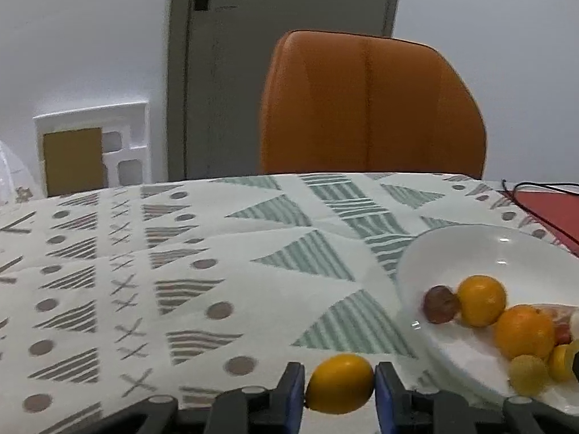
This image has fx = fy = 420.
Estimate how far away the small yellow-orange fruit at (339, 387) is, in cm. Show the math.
True size ≈ 2.1 cm
Opposite edges: (339, 354), (339, 414)
Apparent size = 414 - 354 = 60 px
Distance from the camera = focal length · true size / apparent size = 420 · 2.1 / 60 = 14.7 cm
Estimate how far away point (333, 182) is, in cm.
47.5
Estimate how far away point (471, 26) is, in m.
1.144
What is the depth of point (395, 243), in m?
0.374
